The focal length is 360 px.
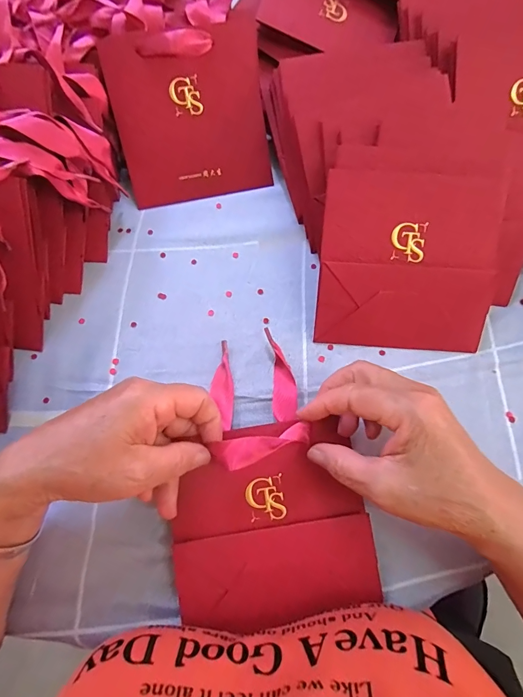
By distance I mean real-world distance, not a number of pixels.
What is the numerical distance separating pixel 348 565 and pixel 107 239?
0.344 metres

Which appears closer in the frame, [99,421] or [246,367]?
[99,421]

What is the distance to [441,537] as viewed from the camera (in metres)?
0.263

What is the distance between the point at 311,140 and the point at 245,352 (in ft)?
0.633

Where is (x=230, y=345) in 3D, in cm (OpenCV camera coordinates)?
(-2.7, -0.3, 31.7)

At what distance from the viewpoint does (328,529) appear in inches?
10.11

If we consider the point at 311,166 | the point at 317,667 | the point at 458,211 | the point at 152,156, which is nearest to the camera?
the point at 317,667

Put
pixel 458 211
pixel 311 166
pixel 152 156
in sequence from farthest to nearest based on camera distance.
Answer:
pixel 152 156, pixel 311 166, pixel 458 211

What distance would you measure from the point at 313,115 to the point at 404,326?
19.8 centimetres

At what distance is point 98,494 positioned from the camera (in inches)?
7.84

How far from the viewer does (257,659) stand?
208 mm

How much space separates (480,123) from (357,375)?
0.816ft

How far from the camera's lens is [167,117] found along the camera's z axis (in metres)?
0.345

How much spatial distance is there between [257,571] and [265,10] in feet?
1.666

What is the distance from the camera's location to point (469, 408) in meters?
0.299

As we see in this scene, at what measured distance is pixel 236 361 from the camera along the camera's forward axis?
31.2 centimetres

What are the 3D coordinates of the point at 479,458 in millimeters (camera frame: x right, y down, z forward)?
(123, 63, 207)

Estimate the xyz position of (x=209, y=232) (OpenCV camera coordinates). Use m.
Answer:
(-0.052, -0.115, 0.359)

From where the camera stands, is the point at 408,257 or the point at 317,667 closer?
the point at 317,667

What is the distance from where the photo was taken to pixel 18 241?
0.292 m

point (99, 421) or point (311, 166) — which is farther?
point (311, 166)

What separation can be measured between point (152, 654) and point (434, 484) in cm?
18.4

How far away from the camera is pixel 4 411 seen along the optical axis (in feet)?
0.973
